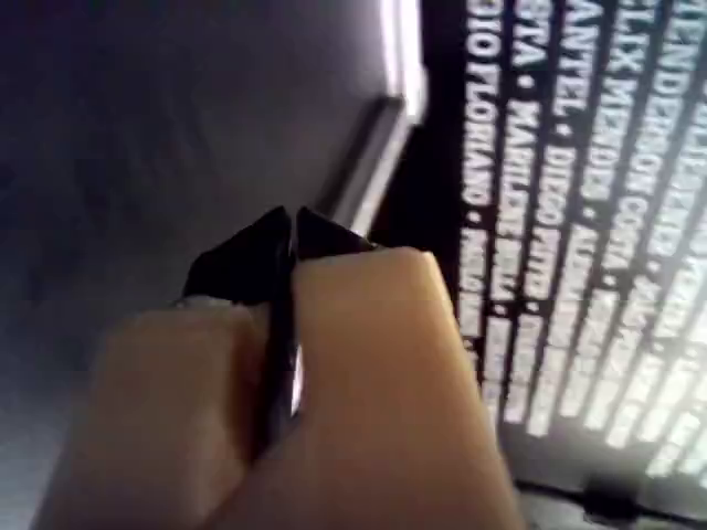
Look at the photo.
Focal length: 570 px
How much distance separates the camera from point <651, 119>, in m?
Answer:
Roughly 0.563 m
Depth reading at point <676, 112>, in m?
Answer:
Roughly 0.549 m
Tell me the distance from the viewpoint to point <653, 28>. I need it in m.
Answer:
Roughly 0.502 m
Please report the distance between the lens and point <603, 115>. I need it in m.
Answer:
Roughly 0.578 m
